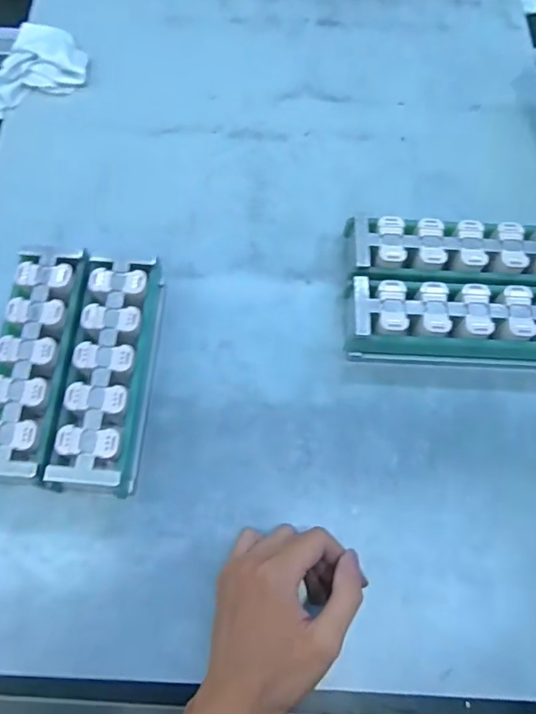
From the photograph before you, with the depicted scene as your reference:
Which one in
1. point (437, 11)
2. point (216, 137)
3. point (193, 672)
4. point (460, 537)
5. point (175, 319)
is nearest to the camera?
point (193, 672)

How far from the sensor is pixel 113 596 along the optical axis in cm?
36.4

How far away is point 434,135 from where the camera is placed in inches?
22.14

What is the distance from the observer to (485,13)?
2.090 ft

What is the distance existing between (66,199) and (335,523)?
37.8cm

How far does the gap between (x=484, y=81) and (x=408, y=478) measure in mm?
444

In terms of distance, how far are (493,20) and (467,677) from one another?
2.174 ft

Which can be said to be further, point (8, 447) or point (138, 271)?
point (138, 271)

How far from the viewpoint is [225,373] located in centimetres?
44.3

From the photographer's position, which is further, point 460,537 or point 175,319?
point 175,319

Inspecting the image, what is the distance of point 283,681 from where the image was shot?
0.308 metres

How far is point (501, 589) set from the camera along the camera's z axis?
389 mm

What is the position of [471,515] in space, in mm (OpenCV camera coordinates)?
(154, 124, 412)

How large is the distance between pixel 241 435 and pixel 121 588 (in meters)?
0.144

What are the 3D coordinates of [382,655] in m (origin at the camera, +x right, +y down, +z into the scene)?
(0.080, 0.214, 0.372)

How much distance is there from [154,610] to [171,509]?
0.071 m

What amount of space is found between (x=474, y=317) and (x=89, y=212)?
1.153ft

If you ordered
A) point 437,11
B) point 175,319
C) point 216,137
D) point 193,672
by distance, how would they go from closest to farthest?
point 193,672, point 175,319, point 216,137, point 437,11

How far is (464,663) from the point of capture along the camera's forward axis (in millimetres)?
364

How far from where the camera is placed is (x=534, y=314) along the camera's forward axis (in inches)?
17.06

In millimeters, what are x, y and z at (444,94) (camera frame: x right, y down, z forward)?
(184, -275, 593)

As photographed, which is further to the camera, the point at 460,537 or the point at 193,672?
the point at 460,537

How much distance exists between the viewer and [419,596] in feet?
1.264
